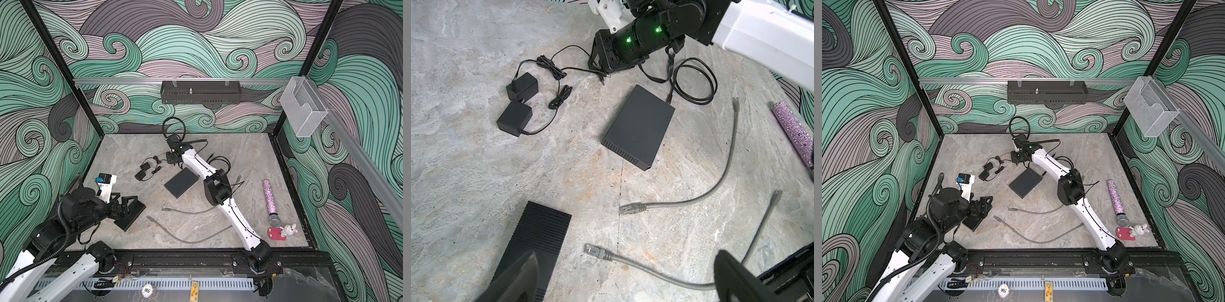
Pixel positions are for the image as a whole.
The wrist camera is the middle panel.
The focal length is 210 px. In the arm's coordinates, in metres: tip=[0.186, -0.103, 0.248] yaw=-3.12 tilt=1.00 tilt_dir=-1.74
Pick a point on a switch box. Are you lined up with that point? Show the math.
Switch box: at (540, 232)
Where the gripper would land if lowered straight down: (576, 262)
Offset right in the picture ≈ -0.055 m
Offset up in the picture ≈ 0.035 m
Picture right, in the arm's axes = (cos(yaw), sin(yaw)) = (cos(-3.12), sin(-3.12)) = (-1.000, -0.022)
Picture up, in the arm's axes = (-sin(yaw), cos(yaw)) = (0.022, -1.000)
Move = offset right × picture right + offset up × picture up = -0.055 × (-1.000, -0.022) + 0.035 × (0.022, -1.000) = (0.056, -0.034) m
Goal = tip + move = (0.186, -0.103) + (0.056, -0.034) = (0.242, -0.137) m
Length of the move = √(0.056² + (-0.034)²) = 0.066 m
Lined up (within 0.02 m)? 0.066 ≥ 0.02, so no
